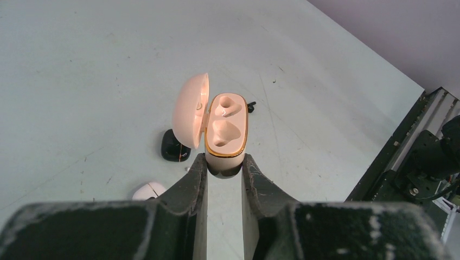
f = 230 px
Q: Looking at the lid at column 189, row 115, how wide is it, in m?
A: The lid at column 189, row 115 has a width of 0.016 meters.
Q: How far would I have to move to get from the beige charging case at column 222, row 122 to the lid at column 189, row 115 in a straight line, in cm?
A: The distance separating the beige charging case at column 222, row 122 and the lid at column 189, row 115 is roughly 2.2 centimeters.
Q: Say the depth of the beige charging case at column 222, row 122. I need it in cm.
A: From where the picture was taken, the beige charging case at column 222, row 122 is about 12.9 centimeters away.
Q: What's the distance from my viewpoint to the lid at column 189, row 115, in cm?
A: The lid at column 189, row 115 sits 11.3 centimeters from the camera.
